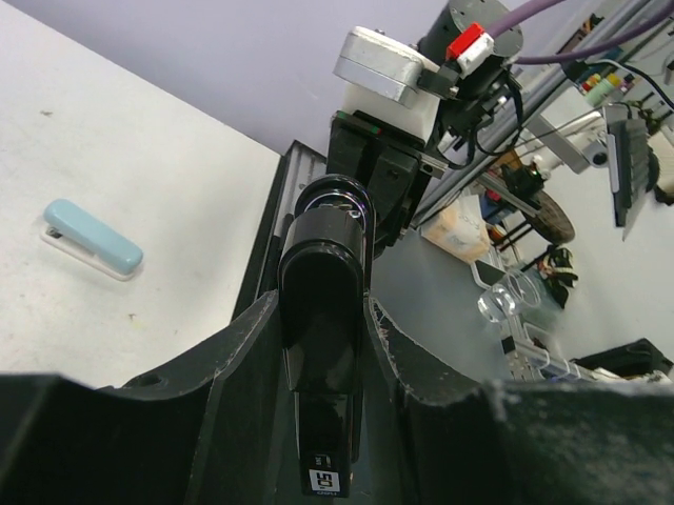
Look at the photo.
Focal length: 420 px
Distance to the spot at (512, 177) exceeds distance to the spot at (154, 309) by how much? Close to 982 mm.
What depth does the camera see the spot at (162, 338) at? Its depth is about 458 mm.
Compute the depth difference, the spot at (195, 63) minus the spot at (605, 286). -1602 mm.
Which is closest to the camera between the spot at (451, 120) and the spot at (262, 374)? The spot at (262, 374), I think.
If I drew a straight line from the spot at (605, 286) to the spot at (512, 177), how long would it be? 1318 mm or so.
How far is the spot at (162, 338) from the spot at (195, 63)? It's about 493 mm.
